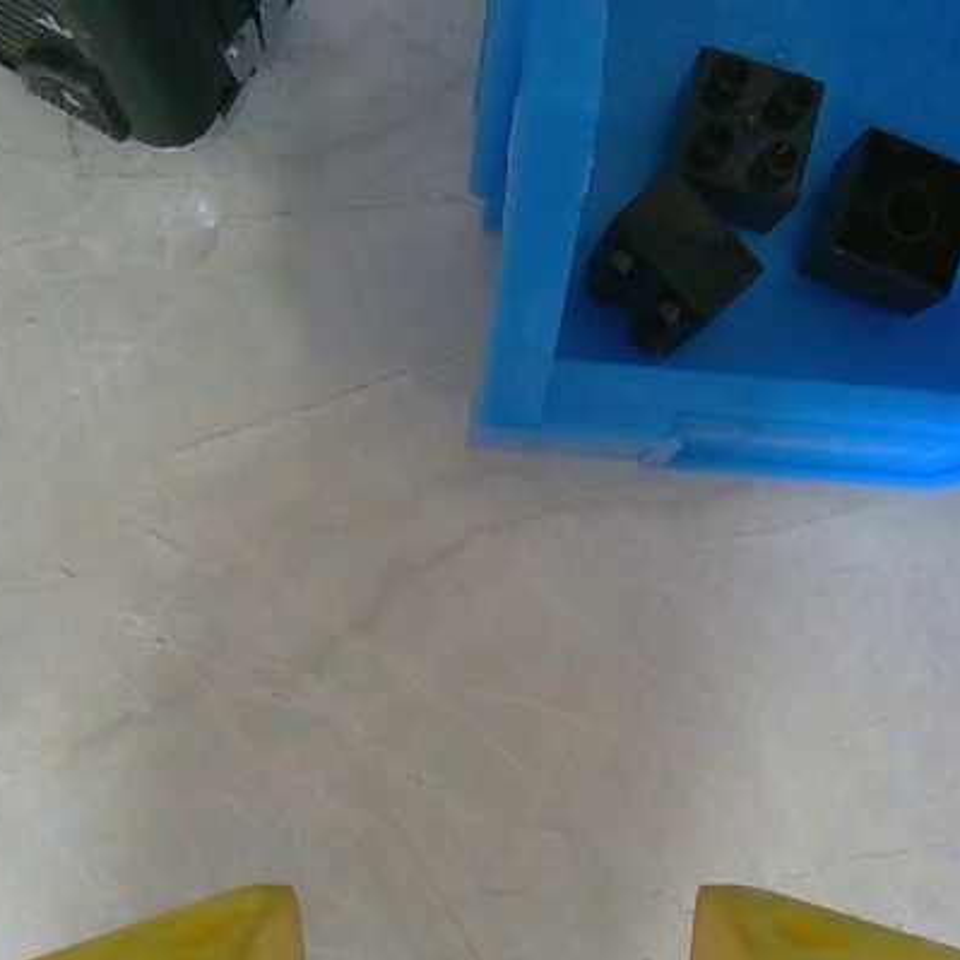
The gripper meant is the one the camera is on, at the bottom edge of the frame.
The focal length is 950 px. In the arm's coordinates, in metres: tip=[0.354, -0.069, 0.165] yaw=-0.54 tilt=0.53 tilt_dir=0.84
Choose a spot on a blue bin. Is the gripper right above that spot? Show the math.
Blue bin: pixel (816, 446)
Spot straight below the gripper: (428, 759)
Gap right in the picture ≈ 0.079 m
Gap up in the picture ≈ 0.069 m
Picture right, in the arm's axes = (cos(yaw), sin(yaw)) = (cos(-0.54), sin(-0.54)) = (0.858, -0.514)
Picture up, in the arm's axes = (-sin(yaw), cos(yaw)) = (0.514, 0.858)
Move = gap right × picture right + gap up × picture up = 0.079 × (0.858, -0.514) + 0.069 × (0.514, 0.858) = (0.103, 0.019) m
New position = tip + move = (0.354, -0.069) + (0.103, 0.019) = (0.457, -0.050) m
Distance to move = √(0.103² + 0.019²) = 0.105 m
Lined up (within 0.02 m)? 0.105 ≥ 0.02, so no
